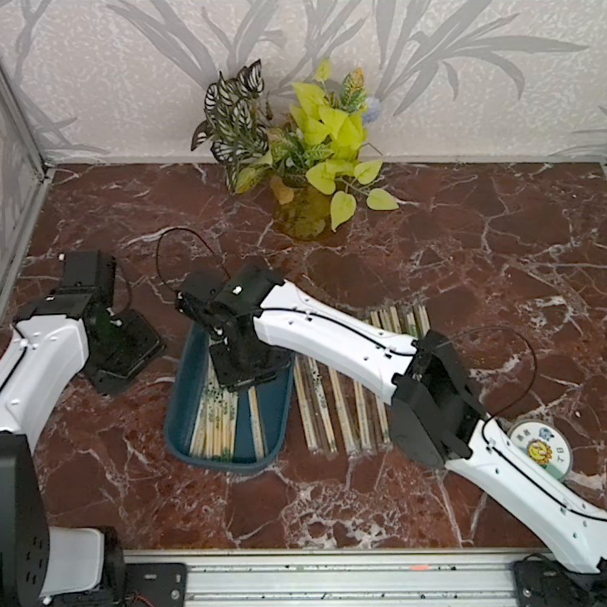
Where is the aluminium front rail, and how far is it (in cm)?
(456, 598), 76.1 cm
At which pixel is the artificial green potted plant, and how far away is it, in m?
(310, 158), 0.929 m
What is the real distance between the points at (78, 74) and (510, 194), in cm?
84.2
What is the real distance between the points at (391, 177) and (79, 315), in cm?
74.2
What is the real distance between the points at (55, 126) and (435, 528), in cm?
96.9
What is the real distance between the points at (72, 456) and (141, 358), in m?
0.213
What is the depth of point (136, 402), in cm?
91.8
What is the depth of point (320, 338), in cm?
65.4
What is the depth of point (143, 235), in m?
1.108
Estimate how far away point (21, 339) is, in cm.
57.2
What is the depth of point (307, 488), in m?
0.835
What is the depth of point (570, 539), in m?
0.644
